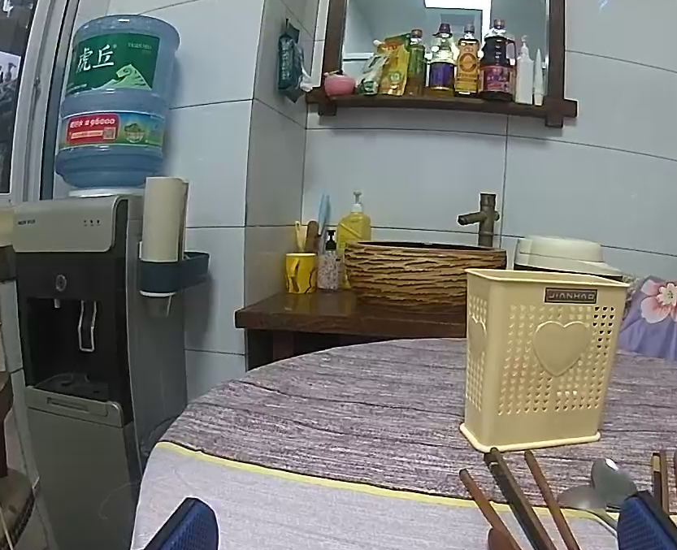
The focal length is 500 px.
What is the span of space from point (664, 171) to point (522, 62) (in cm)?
53.5

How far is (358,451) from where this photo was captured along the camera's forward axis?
40.7cm

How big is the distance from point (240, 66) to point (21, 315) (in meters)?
0.75

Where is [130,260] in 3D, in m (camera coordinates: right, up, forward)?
(-0.416, 0.041, 0.937)

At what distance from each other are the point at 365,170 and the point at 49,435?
3.638ft

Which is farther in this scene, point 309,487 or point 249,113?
point 249,113

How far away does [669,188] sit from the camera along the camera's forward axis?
1.25m

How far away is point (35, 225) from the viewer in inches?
36.49

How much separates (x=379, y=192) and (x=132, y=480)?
3.324ft

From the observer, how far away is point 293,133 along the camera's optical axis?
54.82 inches

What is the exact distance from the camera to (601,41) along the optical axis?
1255mm

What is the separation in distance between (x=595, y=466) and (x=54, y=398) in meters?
1.06

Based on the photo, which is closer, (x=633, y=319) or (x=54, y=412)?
(x=633, y=319)

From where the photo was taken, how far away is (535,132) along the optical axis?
1.33 meters

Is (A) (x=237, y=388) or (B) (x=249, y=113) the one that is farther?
(B) (x=249, y=113)

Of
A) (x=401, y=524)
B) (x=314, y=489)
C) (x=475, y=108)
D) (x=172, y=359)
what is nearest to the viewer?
(x=401, y=524)

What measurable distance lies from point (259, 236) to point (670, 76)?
1.30m

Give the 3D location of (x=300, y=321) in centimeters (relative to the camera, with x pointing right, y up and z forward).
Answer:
(-8.1, -9.6, 105.2)

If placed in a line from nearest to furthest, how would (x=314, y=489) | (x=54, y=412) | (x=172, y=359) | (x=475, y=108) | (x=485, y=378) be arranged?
(x=314, y=489) → (x=485, y=378) → (x=54, y=412) → (x=172, y=359) → (x=475, y=108)

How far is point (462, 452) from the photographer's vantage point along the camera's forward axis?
40.2 cm

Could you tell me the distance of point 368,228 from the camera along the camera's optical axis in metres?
1.44

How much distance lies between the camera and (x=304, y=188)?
4.940 ft

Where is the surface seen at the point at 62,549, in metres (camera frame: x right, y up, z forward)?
(-0.769, -0.670, 1.025)
